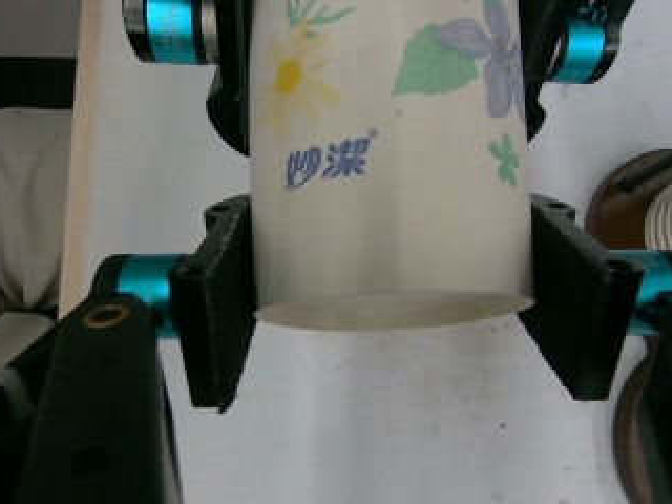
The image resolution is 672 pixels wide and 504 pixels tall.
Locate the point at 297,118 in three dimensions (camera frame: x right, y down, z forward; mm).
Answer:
(-6, -20, 70)

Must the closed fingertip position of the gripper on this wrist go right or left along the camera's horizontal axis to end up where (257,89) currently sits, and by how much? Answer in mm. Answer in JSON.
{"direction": "left", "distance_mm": 25}

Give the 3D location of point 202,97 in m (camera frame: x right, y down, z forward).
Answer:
(-0.070, -0.082, 0.242)

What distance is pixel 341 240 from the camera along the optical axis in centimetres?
6.4

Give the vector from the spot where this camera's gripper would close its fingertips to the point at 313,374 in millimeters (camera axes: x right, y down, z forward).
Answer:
(-22, 52, 105)

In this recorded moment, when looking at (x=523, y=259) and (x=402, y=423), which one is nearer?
(x=523, y=259)

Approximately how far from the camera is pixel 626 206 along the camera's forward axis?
23.3 cm

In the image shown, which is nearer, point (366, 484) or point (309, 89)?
point (309, 89)

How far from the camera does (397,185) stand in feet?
0.21

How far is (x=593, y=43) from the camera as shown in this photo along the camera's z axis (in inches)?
4.00

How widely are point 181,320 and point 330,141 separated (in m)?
0.04

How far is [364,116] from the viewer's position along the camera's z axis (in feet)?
0.21

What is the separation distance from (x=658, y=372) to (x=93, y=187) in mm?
239

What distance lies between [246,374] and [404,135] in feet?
0.58

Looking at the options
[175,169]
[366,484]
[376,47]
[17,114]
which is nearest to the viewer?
[376,47]

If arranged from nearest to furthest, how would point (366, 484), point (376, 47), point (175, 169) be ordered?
point (376, 47)
point (366, 484)
point (175, 169)

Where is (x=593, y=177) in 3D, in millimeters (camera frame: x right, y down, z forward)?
(143, -41, 248)

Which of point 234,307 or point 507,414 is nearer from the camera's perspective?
point 234,307

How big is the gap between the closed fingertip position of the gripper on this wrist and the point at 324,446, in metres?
0.13

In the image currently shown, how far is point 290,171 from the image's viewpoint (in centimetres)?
7.0

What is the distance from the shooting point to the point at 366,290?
0.207ft

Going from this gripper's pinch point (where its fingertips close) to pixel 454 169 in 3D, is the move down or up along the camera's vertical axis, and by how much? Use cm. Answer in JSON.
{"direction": "up", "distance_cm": 1.8}

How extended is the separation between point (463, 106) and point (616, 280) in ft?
0.11

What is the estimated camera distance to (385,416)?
0.708 feet

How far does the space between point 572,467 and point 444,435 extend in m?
0.07

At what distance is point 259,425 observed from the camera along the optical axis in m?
0.21

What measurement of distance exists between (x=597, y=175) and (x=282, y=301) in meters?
0.24
